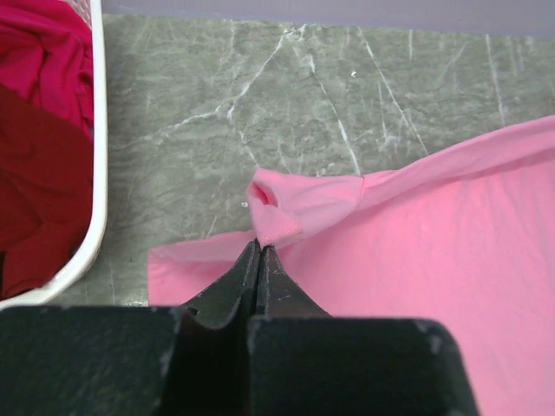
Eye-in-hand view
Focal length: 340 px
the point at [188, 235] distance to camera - 34.8cm
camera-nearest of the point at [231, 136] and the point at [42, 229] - the point at [42, 229]
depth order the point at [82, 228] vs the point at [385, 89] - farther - the point at [385, 89]
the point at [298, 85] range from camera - 44.7cm
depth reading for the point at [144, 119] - 38.4cm
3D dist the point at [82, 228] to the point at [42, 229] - 2.6cm
